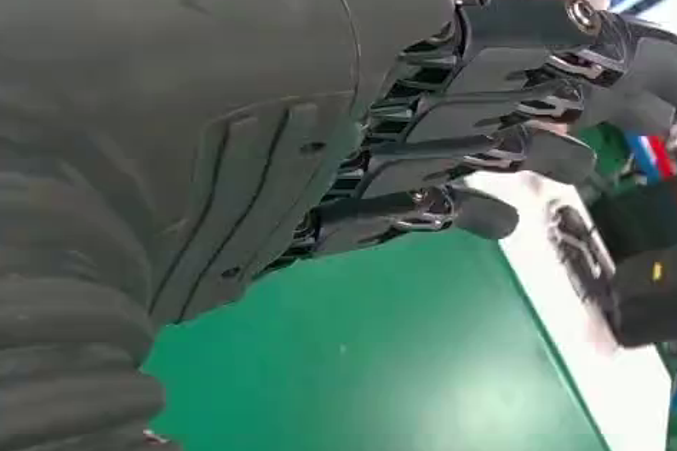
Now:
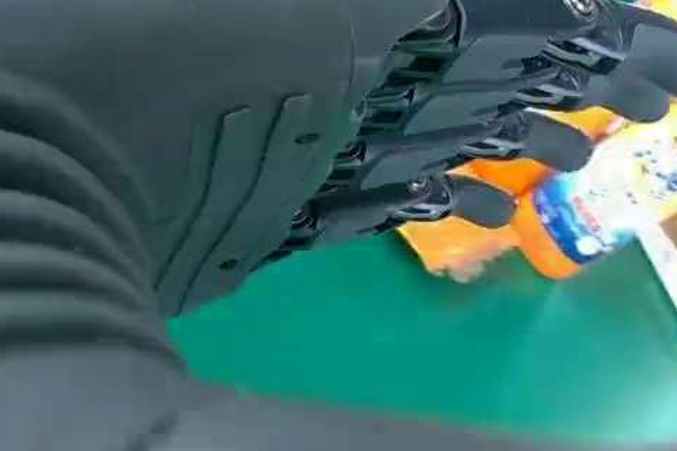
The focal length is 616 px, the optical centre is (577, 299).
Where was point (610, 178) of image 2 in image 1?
hidden
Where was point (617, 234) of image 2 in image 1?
hidden
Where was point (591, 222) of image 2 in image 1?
hidden
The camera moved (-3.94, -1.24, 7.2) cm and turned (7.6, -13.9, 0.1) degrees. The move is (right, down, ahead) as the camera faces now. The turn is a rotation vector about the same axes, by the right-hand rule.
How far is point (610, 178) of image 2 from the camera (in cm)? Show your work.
In image 1: hidden, so can't triangulate
Estimated depth ≈ 42.9 cm
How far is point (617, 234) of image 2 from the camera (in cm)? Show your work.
In image 1: hidden, so can't triangulate
Estimated depth ≈ 45.2 cm
